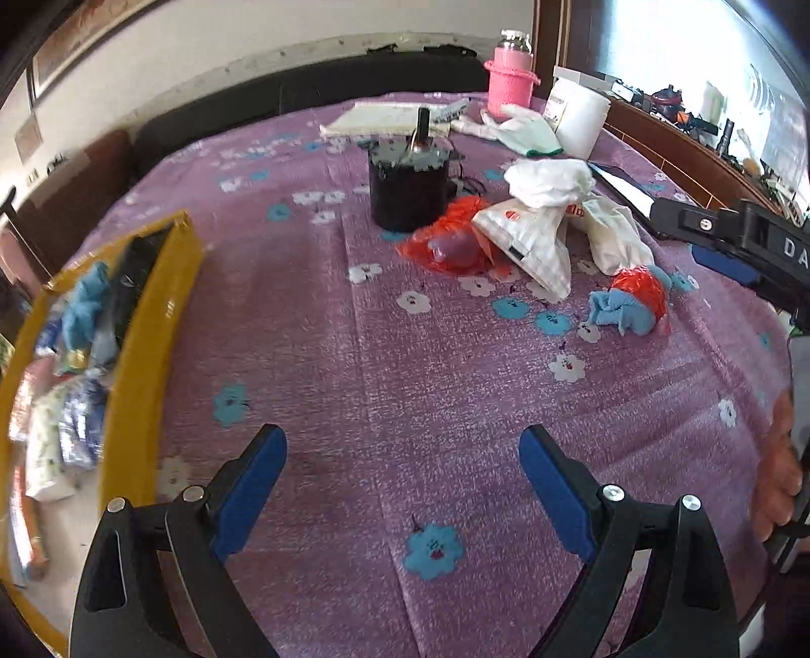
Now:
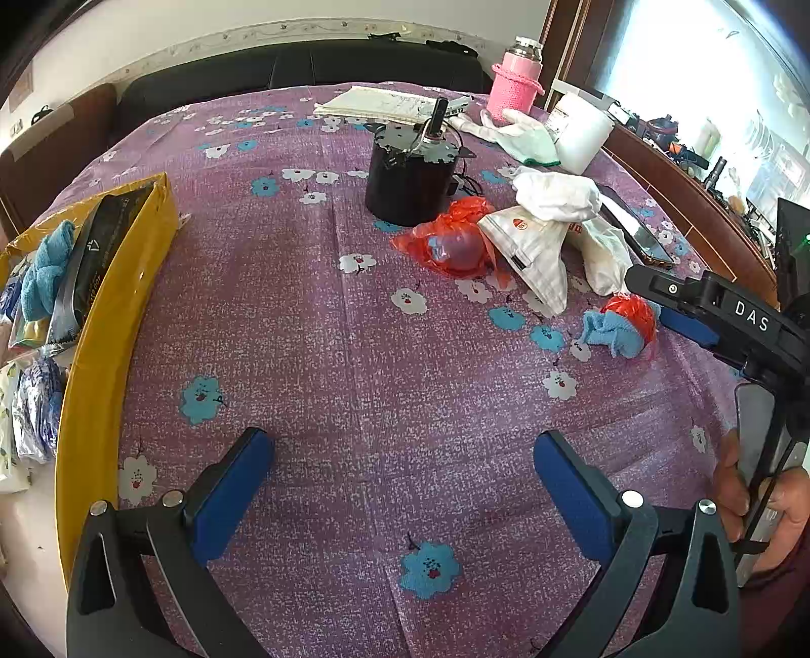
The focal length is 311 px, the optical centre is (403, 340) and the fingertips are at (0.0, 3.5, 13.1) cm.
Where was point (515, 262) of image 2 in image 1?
[513, 253]
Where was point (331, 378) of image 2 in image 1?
[342, 377]
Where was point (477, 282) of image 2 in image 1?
[479, 277]
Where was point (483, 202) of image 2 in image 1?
[477, 200]
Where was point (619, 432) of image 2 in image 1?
[635, 410]
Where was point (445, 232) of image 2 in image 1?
[441, 233]
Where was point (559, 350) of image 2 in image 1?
[565, 333]
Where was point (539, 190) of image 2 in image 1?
[527, 179]
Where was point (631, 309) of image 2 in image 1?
[635, 284]
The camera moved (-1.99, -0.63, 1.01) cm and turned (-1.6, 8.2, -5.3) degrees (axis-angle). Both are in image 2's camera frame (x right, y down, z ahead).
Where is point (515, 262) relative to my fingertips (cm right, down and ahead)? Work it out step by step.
Same point in image 1: (513, 253)
Lens distortion: small
With the camera's turn undone = (513, 253) rotated by (1.6, -8.2, 5.3) degrees = (473, 256)
Parallax in x = 473 - 515 = -42 px
Pixels from centre = 473 - 403 = 70 px
Depth = (focal length × move right - pixels from centre × move ahead) / parallax = (311 × (-1.99) - 70 × 1.01) / (-42) = (-618.89 - 70.7) / (-42) = -689.59 / (-42) = 16.4 cm
Right of the camera ≈ 6.3 cm
Down from the camera ≈ -4.4 cm
From the fingertips = (right, down, depth) - fingertips = (6.3, -4.4, 16.4) - (0.0, 3.5, 13.1) = (6.3, -7.9, 3.3) cm
Between the fingers? no
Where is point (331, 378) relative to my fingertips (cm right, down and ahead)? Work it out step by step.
Same point in image 1: (342, 377)
Lens distortion: small
With the camera's turn undone = (342, 377) rotated by (1.6, -8.2, 5.3) degrees = (291, 361)
Parallax in x = 291 - 331 = -40 px
Pixels from centre = 291 - 403 = -112 px
Depth = (focal length × move right - pixels from centre × move ahead) / parallax = (311 × (-1.99) - (-112) × 1.01) / (-40) = (-618.89 - (-113.12)) / (-40) = -505.77 / (-40) = 12.6 cm
Right of the camera = (x - centre x) × depth / focal length = (331 - 403) × 12.6 / 311 = -2.9 cm
Down from the camera = (y - centre y) × depth / focal length = (378 - 340) × 12.6 / 311 = 1.5 cm
From the fingertips = (right, down, depth) - fingertips = (-2.9, 1.5, 12.6) - (0.0, 3.5, 13.1) = (-2.9, -2.0, -0.5) cm
Between the fingers? no
